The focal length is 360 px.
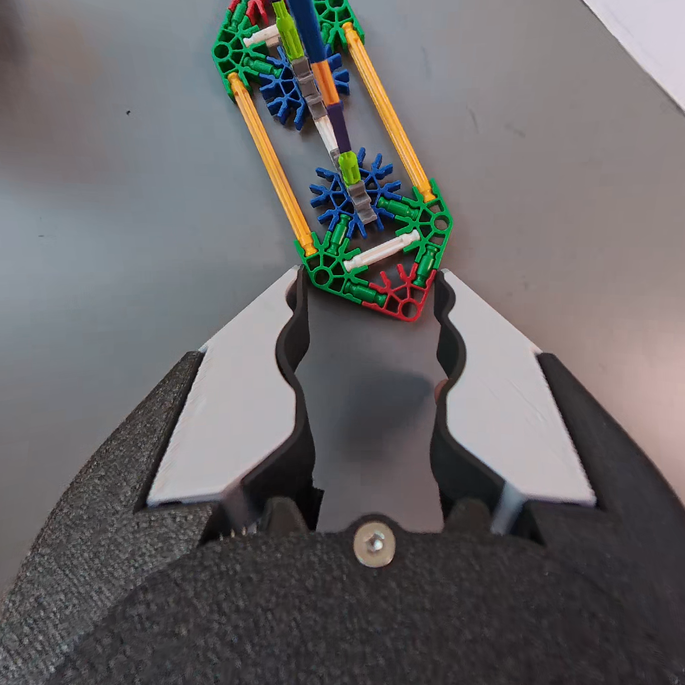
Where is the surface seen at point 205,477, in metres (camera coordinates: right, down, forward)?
(-0.024, 0.023, 0.069)

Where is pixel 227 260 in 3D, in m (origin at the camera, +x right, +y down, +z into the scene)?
(-0.048, -0.036, 0.158)

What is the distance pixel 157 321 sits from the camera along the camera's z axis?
15.9 cm

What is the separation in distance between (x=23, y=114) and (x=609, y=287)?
265 millimetres

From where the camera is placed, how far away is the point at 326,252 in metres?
0.15

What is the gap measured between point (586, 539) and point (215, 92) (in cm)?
19.8

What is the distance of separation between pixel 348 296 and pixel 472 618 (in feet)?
0.37

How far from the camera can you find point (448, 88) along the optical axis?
151 millimetres

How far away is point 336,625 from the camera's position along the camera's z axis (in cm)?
4.8

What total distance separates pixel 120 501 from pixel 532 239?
0.532 ft

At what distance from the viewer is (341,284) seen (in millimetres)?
152

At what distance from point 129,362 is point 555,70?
8.94 inches

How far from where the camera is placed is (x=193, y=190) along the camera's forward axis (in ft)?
0.52

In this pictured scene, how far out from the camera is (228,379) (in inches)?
3.48

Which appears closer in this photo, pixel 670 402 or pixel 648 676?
pixel 648 676

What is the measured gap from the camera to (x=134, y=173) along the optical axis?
16.0 centimetres

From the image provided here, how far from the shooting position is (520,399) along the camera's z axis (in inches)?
3.08

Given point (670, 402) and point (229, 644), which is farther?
point (670, 402)

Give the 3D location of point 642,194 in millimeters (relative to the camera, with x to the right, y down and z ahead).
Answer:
(134, -67, 146)

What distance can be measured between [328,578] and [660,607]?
0.04 meters
